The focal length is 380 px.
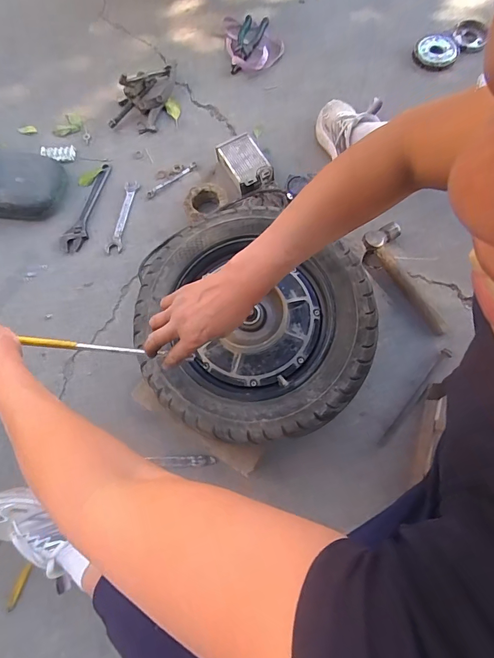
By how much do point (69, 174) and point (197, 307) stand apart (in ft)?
2.334

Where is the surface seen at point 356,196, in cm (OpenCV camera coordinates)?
(11.4, -13.8, 39.7)

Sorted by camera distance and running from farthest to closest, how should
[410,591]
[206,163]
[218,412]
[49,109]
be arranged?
[49,109], [206,163], [218,412], [410,591]

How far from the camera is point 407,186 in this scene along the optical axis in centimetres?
39.5

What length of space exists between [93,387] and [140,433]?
0.147 metres

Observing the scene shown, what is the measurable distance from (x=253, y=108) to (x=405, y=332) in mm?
668

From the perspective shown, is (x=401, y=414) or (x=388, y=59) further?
(x=388, y=59)

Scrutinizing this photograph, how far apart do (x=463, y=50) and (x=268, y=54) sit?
487 mm

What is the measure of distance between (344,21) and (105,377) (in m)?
1.126

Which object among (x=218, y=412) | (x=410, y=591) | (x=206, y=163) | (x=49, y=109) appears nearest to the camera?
(x=410, y=591)

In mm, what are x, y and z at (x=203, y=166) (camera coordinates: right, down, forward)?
(-106, -394, 926)

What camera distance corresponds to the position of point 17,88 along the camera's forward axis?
3.314 ft

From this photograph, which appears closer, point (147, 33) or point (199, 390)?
point (199, 390)

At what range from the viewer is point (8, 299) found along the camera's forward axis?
0.848m

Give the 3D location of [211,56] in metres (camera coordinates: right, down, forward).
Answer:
(-0.097, -0.739, 1.036)

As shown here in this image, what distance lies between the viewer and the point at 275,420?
56.7 cm

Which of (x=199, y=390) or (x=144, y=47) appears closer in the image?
(x=199, y=390)

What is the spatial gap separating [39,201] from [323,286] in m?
0.698

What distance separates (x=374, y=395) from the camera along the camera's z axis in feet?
2.418

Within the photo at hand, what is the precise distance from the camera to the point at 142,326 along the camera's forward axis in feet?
2.050

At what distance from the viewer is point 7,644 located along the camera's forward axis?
65.5 centimetres

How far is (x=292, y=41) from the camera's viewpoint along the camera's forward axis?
1.021 meters

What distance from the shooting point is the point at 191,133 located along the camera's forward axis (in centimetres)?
93.9
